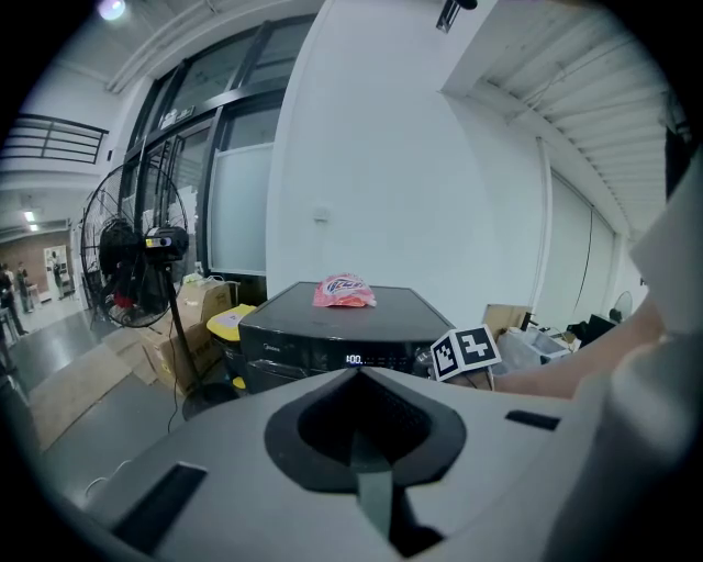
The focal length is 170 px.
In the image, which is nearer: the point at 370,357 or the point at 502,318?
the point at 370,357

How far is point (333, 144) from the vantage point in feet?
2.899

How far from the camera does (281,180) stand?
3.101 ft

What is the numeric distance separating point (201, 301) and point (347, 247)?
1.156m

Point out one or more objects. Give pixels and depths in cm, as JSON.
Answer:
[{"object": "machine", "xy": [330, 334], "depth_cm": 36.8}]

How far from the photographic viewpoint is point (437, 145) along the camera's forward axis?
2.795ft

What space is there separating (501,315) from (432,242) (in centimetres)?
90.0

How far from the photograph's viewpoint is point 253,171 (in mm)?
1214

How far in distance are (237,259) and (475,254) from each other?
203.1cm

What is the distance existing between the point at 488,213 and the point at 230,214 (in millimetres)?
2197

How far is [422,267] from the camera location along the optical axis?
41.59 inches

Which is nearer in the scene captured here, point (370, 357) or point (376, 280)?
point (370, 357)

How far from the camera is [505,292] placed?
1.081 meters

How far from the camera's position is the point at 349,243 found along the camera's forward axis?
103.8 centimetres

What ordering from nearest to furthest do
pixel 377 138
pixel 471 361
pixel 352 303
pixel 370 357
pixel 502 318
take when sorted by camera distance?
pixel 471 361, pixel 370 357, pixel 352 303, pixel 377 138, pixel 502 318

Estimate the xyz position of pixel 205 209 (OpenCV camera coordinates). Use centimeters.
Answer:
(-148.3, -73.9, 124.8)

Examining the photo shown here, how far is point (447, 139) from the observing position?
2.743ft

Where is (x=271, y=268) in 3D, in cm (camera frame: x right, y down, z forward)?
(-56.7, -9.9, 107.2)
